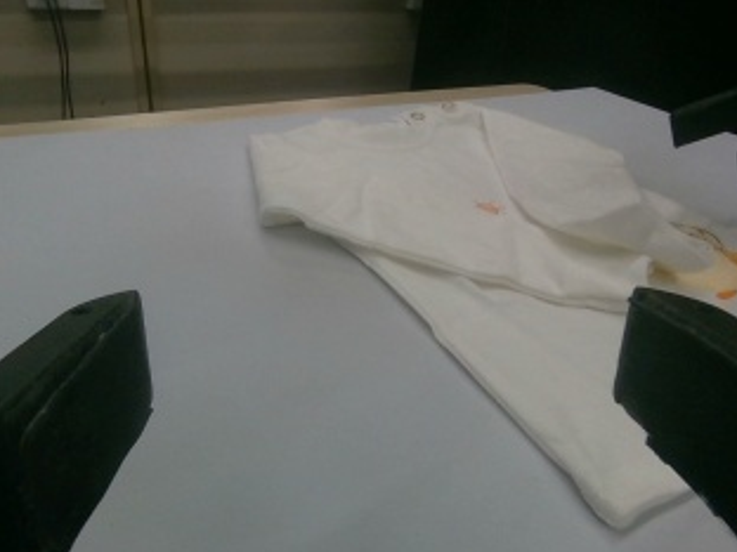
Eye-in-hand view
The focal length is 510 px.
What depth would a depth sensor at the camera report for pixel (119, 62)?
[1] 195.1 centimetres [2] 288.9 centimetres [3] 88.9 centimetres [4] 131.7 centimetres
[4]

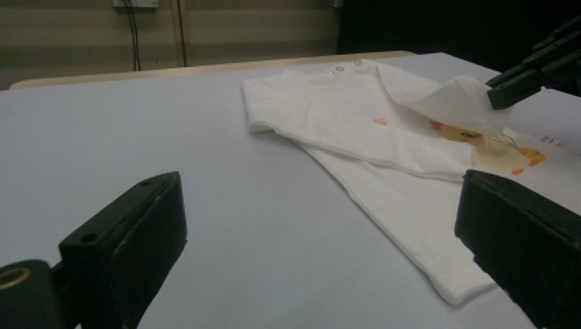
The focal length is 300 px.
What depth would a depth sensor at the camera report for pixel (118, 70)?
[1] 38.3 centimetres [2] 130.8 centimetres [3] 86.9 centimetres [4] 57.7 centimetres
[2]

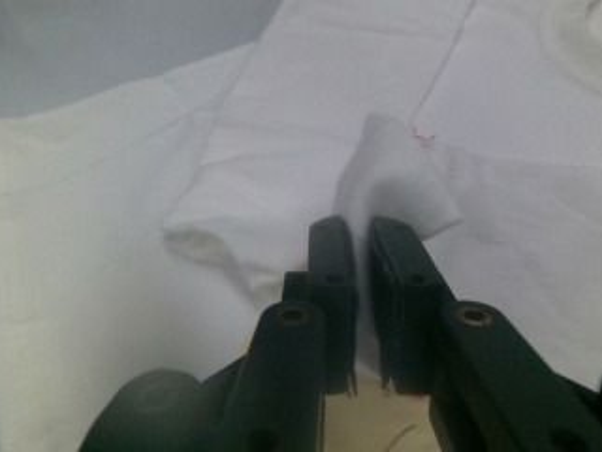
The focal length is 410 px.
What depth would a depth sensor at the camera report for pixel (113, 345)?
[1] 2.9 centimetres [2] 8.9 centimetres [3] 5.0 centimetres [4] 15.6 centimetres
[4]

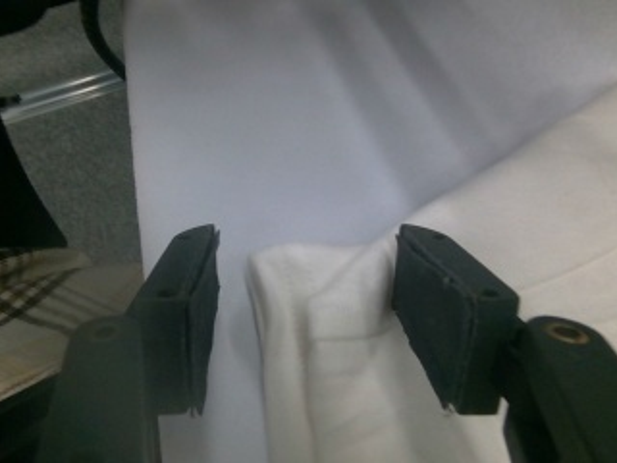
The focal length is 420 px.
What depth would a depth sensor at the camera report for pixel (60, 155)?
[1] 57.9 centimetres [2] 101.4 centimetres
[2]

